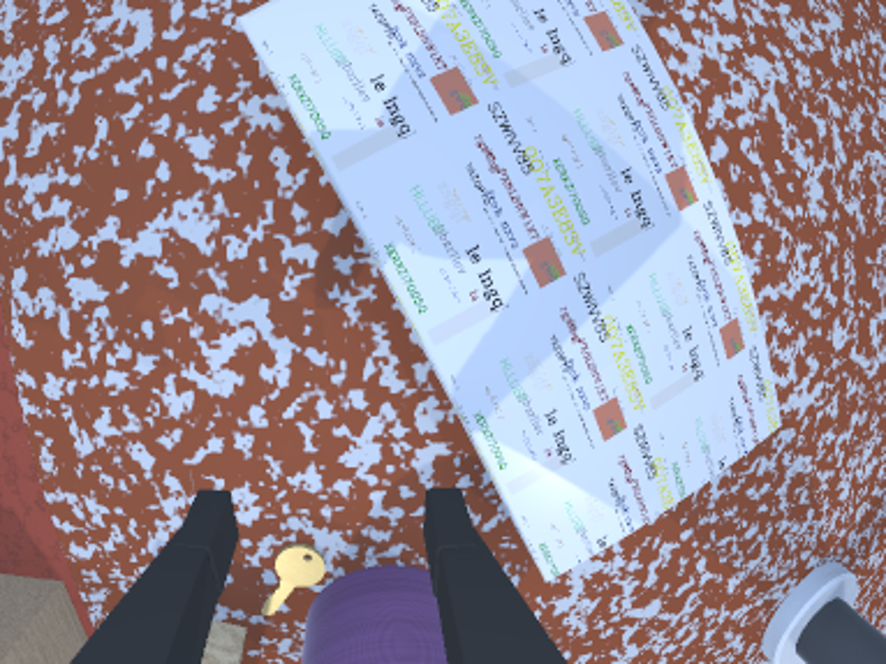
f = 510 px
1. Would you say the key is left or right of the gripper?
Left
2. Is the box at (533,216) on the gripper's line, within 40 millimeters? Yes or no?
No
3. How close are the fingertips to point (35,163), distance-wise? [millimetres]
188 millimeters
4. Does point (128,45) lie closer than 100 millimeters to the tips of the claw? Yes or no?
No
5. How much higher or lower than the tool line is the key, as seen by the wrist camera? [millimetres]
81 millimeters down
6. Please estimate how far the key lies ahead of the gripper tips along its pointing axis. [millimetres]
63 millimeters
